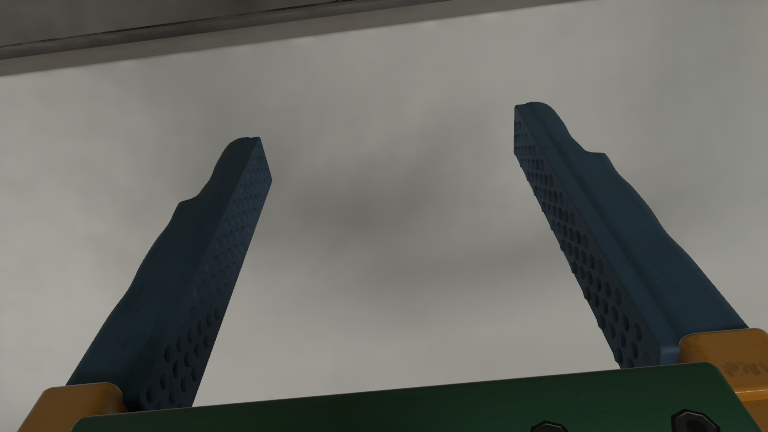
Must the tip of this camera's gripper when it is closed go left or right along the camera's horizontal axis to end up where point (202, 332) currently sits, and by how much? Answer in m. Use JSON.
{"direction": "left", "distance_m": 0.039}

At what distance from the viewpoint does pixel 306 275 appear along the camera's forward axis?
370 millimetres

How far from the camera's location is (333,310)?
38.9 centimetres

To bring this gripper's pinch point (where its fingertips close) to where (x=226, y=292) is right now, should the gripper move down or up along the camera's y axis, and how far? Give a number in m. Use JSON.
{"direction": "down", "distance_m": 0.042}

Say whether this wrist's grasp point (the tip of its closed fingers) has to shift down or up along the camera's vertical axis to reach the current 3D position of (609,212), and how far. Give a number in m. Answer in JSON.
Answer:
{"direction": "down", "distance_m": 0.023}

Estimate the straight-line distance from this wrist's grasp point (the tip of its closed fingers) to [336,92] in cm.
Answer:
13.9

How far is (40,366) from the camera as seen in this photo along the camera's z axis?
42.1 centimetres

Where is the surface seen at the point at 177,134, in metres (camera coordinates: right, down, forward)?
(-0.125, -0.049, 0.308)

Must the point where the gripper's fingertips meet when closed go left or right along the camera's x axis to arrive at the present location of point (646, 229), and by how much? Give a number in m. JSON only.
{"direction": "right", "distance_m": 0.050}

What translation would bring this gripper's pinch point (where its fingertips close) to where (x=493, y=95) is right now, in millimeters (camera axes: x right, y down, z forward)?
(62, -47, 129)

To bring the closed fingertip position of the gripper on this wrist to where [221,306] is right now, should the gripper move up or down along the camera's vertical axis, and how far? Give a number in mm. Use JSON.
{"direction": "down", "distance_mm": 45}

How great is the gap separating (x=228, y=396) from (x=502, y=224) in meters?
0.282

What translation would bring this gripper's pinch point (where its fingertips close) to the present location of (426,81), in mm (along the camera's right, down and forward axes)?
(23, -53, 124)

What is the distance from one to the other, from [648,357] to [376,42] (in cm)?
23.5

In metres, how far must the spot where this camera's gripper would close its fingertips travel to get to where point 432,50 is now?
0.136

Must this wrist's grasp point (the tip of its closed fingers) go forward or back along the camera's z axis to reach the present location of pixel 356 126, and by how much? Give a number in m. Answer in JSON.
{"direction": "forward", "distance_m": 0.139}

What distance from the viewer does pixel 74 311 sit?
1.269 feet

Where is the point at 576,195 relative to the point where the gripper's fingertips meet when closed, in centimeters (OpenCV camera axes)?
(4.1, 1.9, -5.4)

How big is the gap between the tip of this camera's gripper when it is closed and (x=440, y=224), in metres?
0.185

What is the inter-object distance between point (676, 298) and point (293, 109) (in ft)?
0.823
